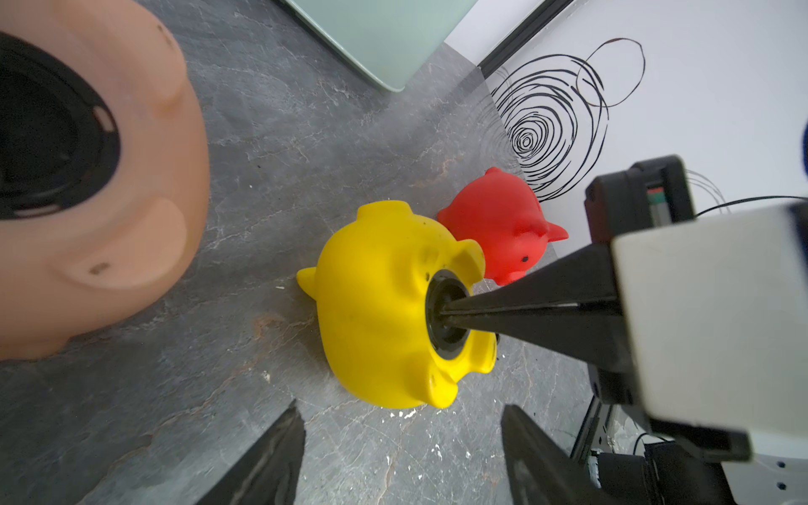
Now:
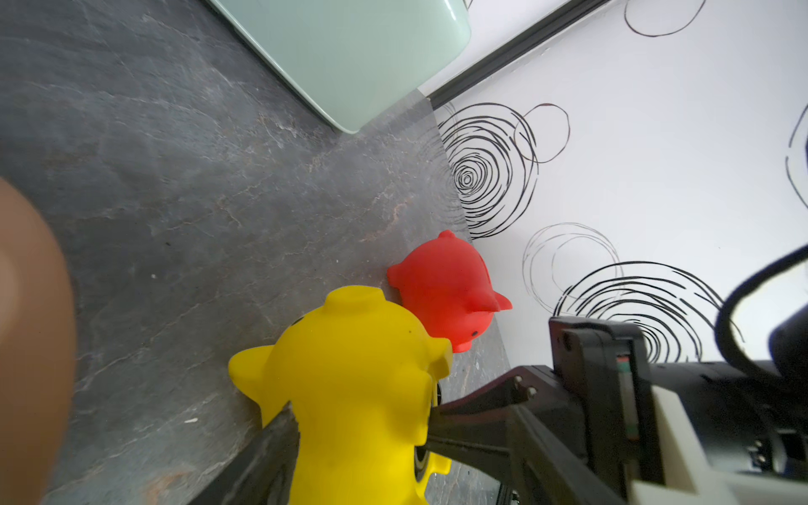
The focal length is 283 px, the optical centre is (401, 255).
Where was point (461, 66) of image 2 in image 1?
[511, 25]
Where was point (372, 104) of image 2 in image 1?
[411, 57]
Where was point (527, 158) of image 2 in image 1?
[593, 104]
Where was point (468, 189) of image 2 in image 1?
[527, 152]
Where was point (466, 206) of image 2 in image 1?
[527, 169]
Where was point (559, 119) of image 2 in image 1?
[630, 52]
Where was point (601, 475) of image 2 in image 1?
moved
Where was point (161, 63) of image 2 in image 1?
[247, 44]
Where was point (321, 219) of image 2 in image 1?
[373, 163]
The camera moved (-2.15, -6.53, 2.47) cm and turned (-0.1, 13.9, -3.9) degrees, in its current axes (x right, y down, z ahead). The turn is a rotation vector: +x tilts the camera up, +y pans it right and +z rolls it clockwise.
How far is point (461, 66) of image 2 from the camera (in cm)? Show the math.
Match in image 1: (511, 25)
Lens distortion: small, but non-square pixels can throw off triangulation
Depth ≈ 67.4 cm
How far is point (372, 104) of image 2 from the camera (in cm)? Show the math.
Match in image 1: (411, 57)
Lens distortion: small, but non-square pixels can throw off triangulation
Depth ≈ 28.0 cm
